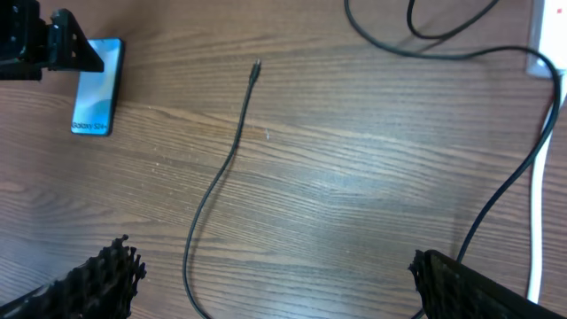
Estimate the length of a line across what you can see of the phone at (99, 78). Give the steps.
True size ~ 15.7 cm
Opposite edges: (90, 135), (106, 39)
Apparent size = sqrt((106 - 90)**2 + (135 - 39)**2) = 97 px
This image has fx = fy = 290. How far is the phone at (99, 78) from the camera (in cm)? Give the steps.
Distance from the camera = focal length * true size / apparent size = 290 * 15.7 / 97 = 46.9 cm
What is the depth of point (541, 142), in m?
0.295
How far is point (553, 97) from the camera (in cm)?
30.3
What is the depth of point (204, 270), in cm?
37.9
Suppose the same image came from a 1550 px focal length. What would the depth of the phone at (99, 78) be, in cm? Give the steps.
Distance from the camera = focal length * true size / apparent size = 1550 * 15.7 / 97 = 250.9 cm
